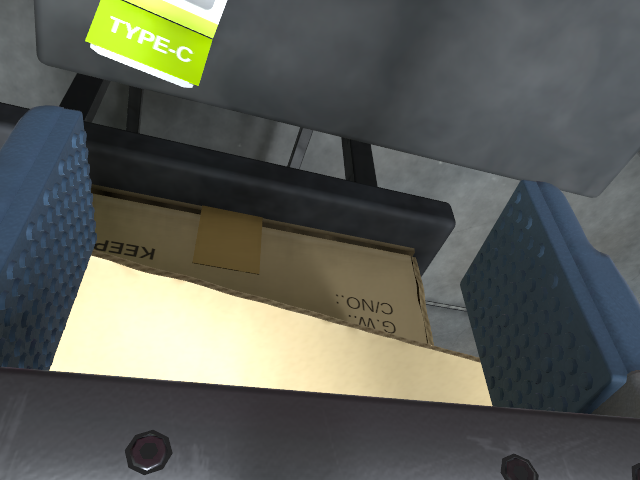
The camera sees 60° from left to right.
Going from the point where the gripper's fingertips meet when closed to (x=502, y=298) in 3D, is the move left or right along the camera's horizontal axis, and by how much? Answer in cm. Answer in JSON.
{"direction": "right", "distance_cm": 4.6}

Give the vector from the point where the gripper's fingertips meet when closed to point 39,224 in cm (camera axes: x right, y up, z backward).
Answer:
(-4.2, -0.5, 3.9)

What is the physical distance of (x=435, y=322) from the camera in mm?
1713

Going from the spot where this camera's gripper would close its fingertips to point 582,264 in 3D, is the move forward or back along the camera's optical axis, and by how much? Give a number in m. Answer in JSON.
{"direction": "back", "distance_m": 0.024}

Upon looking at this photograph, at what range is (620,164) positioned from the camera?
1.213 ft

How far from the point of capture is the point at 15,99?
1119 mm

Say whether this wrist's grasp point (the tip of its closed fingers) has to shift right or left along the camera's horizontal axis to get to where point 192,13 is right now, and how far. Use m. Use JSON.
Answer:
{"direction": "left", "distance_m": 0.056}

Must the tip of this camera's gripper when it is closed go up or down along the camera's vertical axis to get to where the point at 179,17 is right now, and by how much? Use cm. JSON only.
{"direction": "up", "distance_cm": 9.9}

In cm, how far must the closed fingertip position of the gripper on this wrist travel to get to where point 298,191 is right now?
29.6

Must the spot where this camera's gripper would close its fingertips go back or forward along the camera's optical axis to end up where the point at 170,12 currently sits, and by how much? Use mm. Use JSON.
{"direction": "forward", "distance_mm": 129}

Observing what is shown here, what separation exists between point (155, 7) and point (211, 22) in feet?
0.086

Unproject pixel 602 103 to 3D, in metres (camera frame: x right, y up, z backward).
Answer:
(0.172, 0.083, -0.335)

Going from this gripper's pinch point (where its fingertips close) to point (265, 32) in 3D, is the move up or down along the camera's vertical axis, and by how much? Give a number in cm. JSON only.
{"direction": "up", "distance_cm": 10.5}

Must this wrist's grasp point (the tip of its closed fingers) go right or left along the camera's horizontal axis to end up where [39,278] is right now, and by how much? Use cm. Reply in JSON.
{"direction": "left", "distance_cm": 4.5}

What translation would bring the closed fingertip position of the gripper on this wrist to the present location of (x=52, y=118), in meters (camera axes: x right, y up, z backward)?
(-0.046, 0.016, 0.026)

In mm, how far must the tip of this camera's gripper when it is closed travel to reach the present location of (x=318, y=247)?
307

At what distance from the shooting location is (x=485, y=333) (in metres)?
0.133

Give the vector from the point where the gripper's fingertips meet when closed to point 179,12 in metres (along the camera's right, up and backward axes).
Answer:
(-0.062, 0.100, -0.129)
